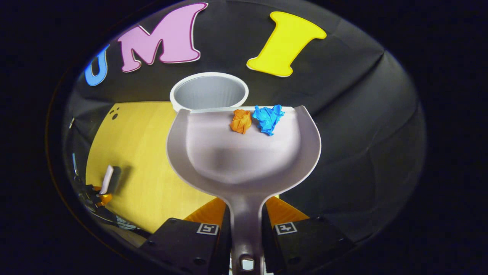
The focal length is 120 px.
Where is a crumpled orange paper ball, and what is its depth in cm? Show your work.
Pixel: (241, 120)
Edge pixels: (232, 118), (251, 124)
Size in pixels = √((251 − 232)² + (124 − 118)²) = 20 px
Real size ≈ 2.9 cm
Depth = focal length × real size / size in pixels = 120 × 2.9 / 20 = 17.4 cm
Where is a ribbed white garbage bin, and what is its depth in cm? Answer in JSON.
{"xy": [209, 91], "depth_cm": 38.9}
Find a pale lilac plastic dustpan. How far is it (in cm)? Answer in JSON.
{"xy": [244, 160], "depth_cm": 16.8}
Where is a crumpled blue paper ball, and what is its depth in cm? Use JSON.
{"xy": [268, 118], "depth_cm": 17.6}
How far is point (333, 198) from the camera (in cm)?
41.8
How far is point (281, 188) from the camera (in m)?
0.121
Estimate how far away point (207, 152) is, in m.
0.173
